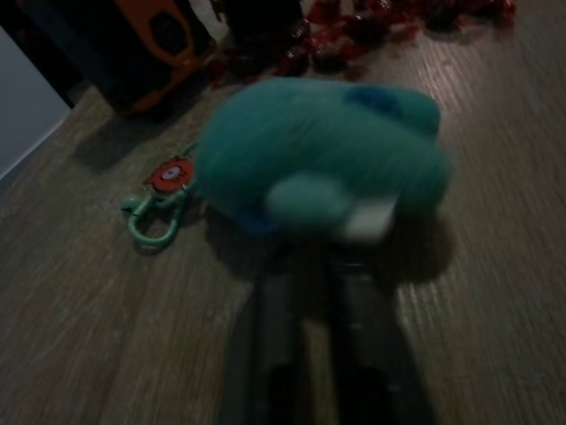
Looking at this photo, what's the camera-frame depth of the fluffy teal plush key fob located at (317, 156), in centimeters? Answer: 10.3 cm, roughly.
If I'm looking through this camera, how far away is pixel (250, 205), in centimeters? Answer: 11.8 cm from the camera.
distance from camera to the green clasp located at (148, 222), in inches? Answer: 6.6 in.
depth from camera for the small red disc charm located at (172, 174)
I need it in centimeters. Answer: 17.3 cm, roughly.
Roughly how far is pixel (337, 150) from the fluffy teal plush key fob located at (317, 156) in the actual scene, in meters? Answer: About 0.006 m.
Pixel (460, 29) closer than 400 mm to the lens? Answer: yes
